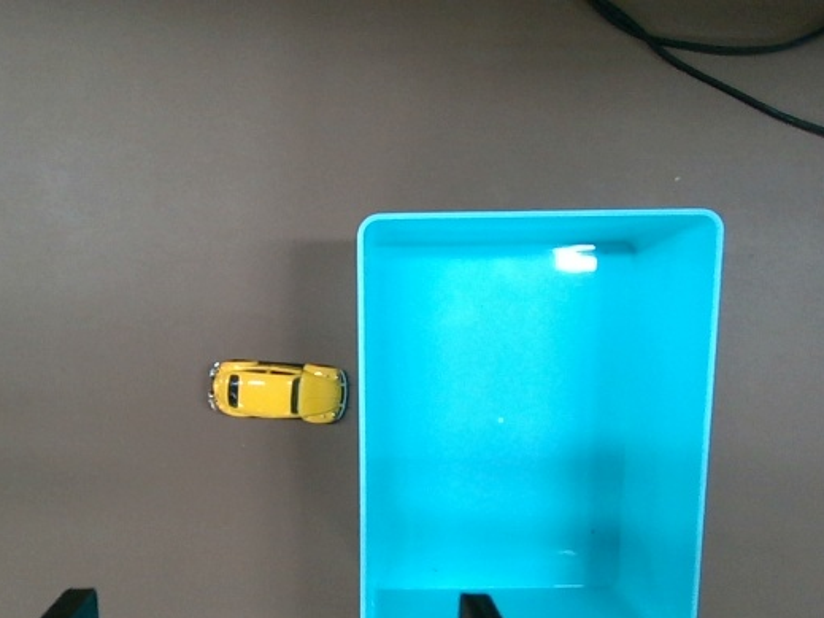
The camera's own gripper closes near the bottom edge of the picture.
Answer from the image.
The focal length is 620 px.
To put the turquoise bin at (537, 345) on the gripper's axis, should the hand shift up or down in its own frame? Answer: Up.
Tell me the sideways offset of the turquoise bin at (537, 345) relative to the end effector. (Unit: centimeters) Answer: 19.2 centimeters to the right.
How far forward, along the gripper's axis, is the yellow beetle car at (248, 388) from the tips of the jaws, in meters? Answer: 0.331 meters.
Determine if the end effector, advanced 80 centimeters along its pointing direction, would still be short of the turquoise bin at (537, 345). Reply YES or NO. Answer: NO.
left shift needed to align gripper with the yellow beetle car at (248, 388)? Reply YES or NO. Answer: YES.
